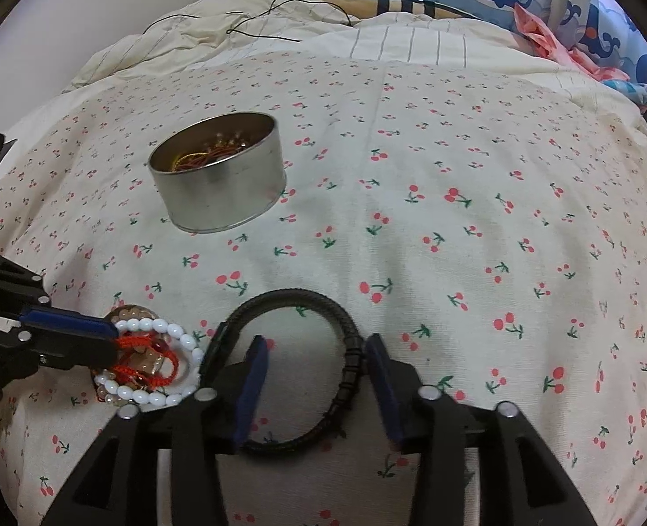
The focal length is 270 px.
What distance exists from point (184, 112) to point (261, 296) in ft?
1.041

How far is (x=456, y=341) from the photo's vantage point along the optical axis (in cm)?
10.8

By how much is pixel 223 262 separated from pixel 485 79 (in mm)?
441

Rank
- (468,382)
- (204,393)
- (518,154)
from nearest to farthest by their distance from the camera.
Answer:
(204,393)
(468,382)
(518,154)

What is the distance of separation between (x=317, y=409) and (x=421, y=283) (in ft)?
0.248

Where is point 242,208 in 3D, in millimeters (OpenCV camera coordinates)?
(-52, -35, 167)

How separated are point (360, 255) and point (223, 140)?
16.2 cm

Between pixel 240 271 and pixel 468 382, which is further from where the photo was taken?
pixel 240 271

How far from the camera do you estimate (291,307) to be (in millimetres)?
129

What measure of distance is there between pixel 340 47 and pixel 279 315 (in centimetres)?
53.9

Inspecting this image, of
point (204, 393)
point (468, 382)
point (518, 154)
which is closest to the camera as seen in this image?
point (204, 393)

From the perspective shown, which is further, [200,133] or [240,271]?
[200,133]

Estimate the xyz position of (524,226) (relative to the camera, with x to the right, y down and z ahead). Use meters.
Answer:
(0.130, -0.026, 0.139)

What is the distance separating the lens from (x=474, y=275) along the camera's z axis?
12.6 cm

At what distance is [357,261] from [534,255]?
4.38 inches

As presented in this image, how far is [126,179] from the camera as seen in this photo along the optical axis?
216 millimetres

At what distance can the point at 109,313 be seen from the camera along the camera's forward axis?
0.444 feet

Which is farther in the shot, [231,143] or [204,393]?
[231,143]

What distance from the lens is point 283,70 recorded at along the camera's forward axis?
1.141 feet

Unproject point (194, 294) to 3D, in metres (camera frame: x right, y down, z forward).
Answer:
(-0.073, 0.017, 0.140)

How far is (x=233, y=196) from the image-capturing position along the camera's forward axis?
0.158 metres

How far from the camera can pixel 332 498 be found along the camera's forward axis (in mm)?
75

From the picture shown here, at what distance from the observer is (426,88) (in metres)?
0.269
